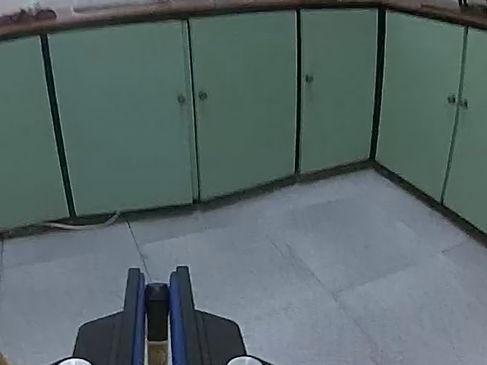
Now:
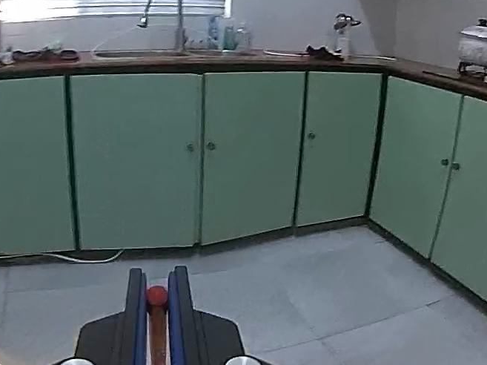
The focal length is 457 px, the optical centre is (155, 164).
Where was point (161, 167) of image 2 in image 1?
[151, 122]
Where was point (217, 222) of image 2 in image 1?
[216, 175]
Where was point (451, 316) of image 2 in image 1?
[468, 263]
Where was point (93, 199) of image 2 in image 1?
[83, 162]
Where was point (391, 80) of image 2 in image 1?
[389, 15]
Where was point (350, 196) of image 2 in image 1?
[354, 139]
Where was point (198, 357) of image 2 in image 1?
on the gripper
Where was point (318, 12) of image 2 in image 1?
out of view
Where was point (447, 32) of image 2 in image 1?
out of view
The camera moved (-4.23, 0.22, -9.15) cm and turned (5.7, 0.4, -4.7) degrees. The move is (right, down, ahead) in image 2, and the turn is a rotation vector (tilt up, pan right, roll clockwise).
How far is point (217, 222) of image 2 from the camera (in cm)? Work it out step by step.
In image 1: (216, 175)
Lens distortion: small
With the camera's turn undone = (216, 175) rotated by (-5.7, -0.4, 4.7) degrees = (210, 226)
Disparity in x = 210 - 217 = -7 px, too small to triangulate
Depth by eye ≈ 184.2 cm
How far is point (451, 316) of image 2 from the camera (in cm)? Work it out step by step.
In image 1: (468, 263)
Lens distortion: too large to triangulate
Depth by eye ≈ 133.5 cm
